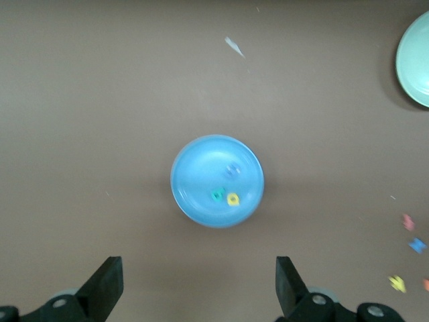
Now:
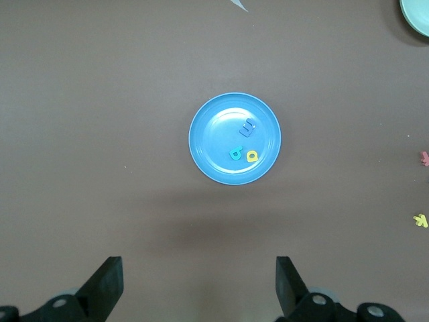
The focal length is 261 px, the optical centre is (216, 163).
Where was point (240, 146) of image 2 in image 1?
[222, 188]
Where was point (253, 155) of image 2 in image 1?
[234, 199]
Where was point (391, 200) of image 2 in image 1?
[368, 259]
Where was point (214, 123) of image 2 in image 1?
[198, 162]
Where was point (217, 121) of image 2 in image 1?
[201, 160]
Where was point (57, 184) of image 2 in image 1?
[38, 202]
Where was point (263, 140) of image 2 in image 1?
[245, 185]
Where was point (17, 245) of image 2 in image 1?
out of view
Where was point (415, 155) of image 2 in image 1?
[397, 217]
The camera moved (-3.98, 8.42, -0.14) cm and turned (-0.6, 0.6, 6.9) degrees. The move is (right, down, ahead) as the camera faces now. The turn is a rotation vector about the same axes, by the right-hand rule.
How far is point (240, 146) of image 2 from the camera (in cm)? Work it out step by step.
Same point in image 1: (222, 188)
Lens distortion: small
Without the rotation = (222, 188) rotated by (0.6, -0.6, -6.9) degrees = (222, 185)
Parallax in y = 185 - 146 = 39 px
Pixels from centre = 185 - 163 = 22 px
Depth = (focal length × move down - pixels from centre × move ahead) / parallax = (261 × 8.42 - 22 × (-0.14)) / 39 = (2197.62 - (-3.08)) / 39 = 2200.7 / 39 = 56.4 cm
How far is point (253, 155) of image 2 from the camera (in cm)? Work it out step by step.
Same point in image 1: (234, 199)
Lens distortion: small
Without the rotation = (234, 199) rotated by (0.6, -0.6, -6.9) degrees = (235, 194)
Parallax in y = 194 - 155 = 39 px
Pixels from centre = 194 - 163 = 31 px
Depth = (focal length × move down - pixels from centre × move ahead) / parallax = (261 × 8.42 - 31 × (-0.14)) / 39 = (2197.62 - (-4.34)) / 39 = 2201.96 / 39 = 56.5 cm
